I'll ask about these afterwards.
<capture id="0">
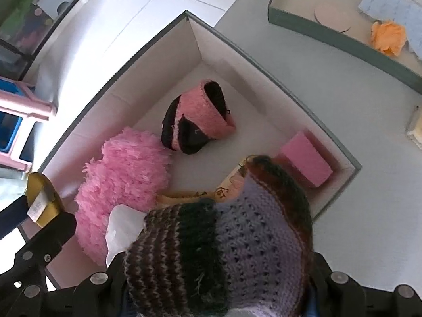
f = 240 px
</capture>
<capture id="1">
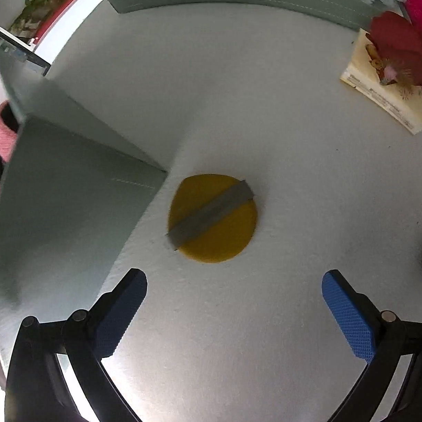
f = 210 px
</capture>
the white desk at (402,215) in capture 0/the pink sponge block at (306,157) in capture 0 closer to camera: the pink sponge block
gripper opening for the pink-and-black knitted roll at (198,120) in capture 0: 0.08 m
